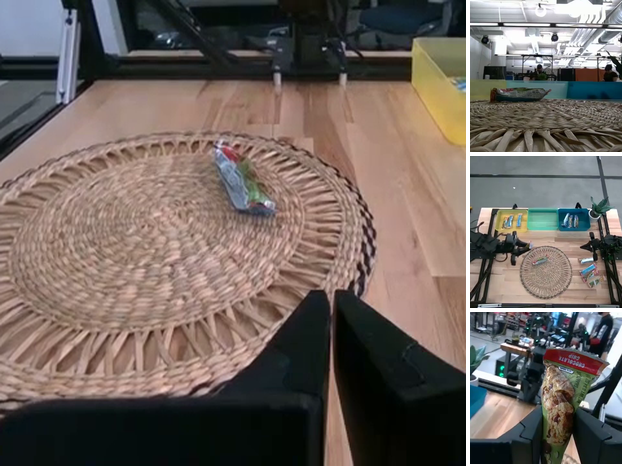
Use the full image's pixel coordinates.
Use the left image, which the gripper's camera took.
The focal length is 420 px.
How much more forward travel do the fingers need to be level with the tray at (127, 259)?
Measured along the approach axis, the fingertips are short of the tray at (127, 259) by 210 millimetres.
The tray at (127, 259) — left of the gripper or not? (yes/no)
Yes.
